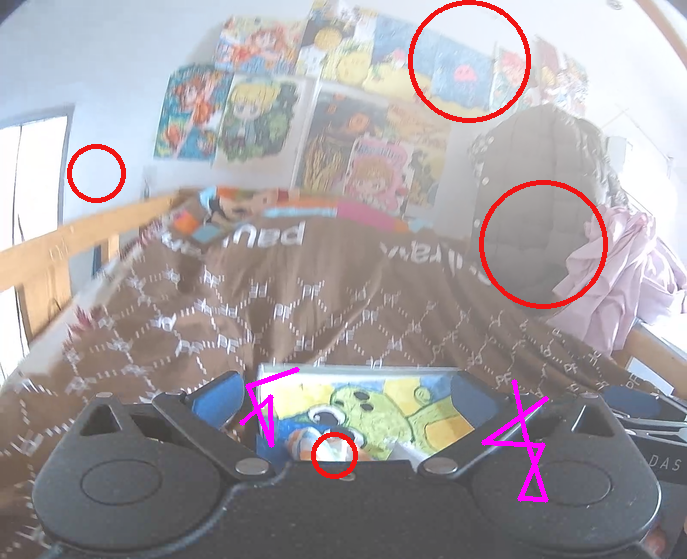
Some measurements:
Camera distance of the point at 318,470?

2.4 inches.

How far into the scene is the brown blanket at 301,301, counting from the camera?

23.1 inches.

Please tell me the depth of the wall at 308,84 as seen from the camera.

37.6 inches.

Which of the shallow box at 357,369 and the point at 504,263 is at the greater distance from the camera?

The point at 504,263.

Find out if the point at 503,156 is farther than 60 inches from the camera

No.

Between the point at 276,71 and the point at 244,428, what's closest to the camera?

The point at 244,428.

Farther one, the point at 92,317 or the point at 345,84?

The point at 345,84.

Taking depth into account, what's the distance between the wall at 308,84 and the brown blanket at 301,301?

33.2 inches.

